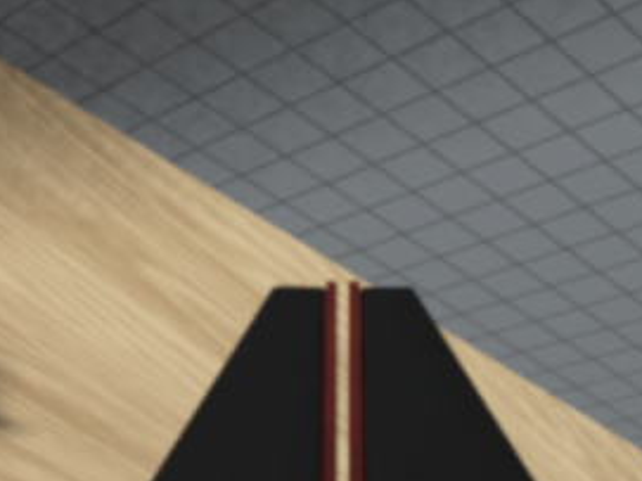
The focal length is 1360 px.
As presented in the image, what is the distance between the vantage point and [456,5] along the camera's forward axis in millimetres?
247

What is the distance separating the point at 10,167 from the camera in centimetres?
30.8

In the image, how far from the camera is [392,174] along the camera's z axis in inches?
11.73

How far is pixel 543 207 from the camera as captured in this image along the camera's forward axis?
0.306m

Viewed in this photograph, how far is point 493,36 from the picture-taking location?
0.254m

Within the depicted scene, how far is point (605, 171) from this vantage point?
0.955ft

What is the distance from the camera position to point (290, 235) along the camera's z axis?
12.78 inches

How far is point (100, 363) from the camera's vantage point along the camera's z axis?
1.311ft

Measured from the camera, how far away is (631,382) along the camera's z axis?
1.256 ft
